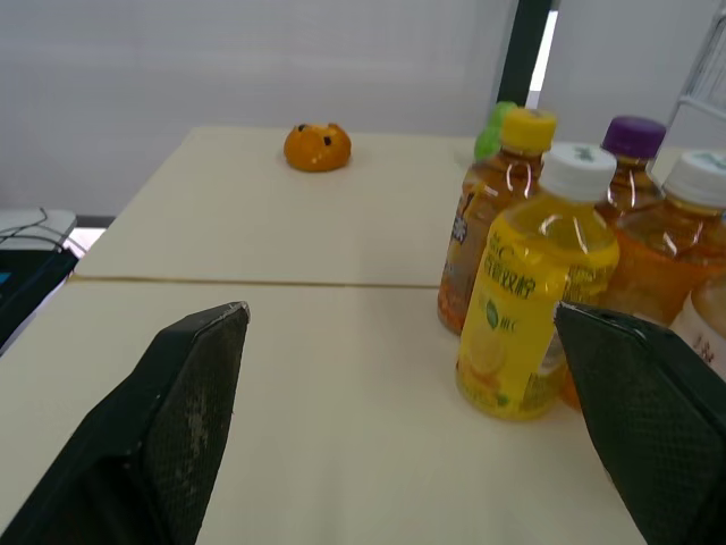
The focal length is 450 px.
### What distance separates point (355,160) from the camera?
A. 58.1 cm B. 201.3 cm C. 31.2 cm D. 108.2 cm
A.

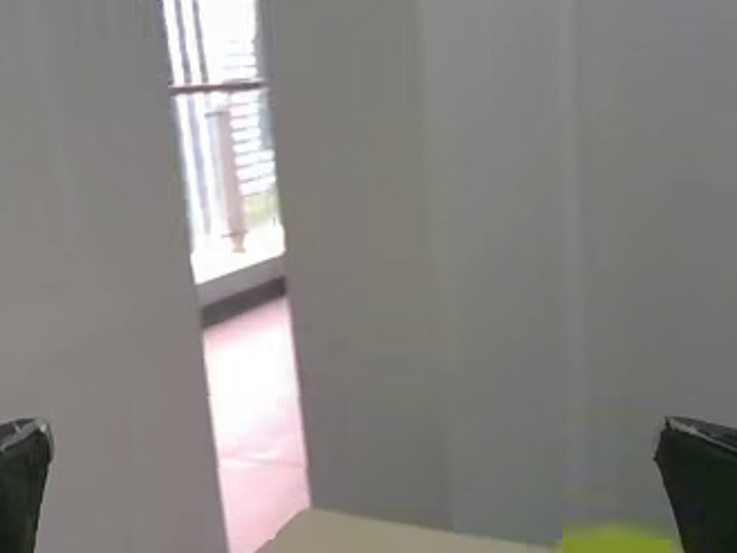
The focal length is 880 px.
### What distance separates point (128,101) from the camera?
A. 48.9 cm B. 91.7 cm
B.

